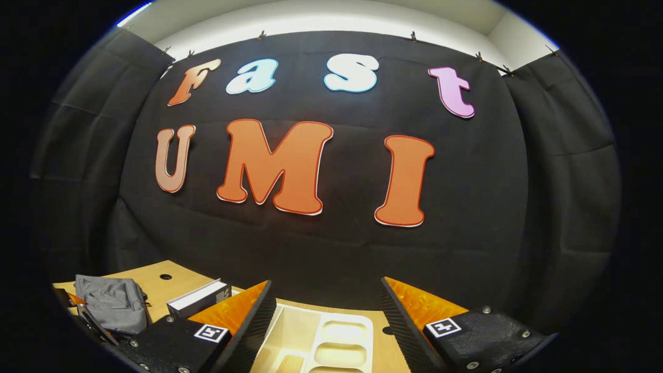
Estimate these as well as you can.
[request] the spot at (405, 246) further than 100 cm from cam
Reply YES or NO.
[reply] NO
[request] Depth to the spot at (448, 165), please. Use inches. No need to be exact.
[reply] I'd estimate 22 in.
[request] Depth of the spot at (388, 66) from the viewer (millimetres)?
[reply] It's about 585 mm away.
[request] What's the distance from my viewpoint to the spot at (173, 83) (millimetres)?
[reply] Close to 674 mm.
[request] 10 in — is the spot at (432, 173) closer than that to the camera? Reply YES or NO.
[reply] NO
